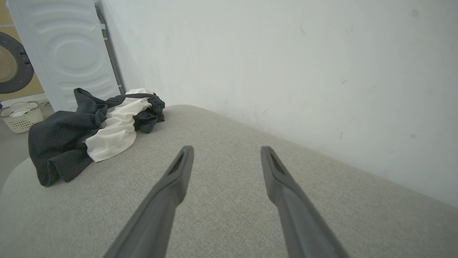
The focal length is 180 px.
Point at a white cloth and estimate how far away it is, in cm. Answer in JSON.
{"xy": [110, 142], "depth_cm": 32.9}
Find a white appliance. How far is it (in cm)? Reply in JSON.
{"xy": [58, 25], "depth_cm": 107.5}
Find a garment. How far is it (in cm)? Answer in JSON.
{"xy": [61, 158], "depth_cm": 28.1}
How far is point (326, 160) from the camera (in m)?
0.34
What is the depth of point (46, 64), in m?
1.12
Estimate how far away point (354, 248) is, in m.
0.18
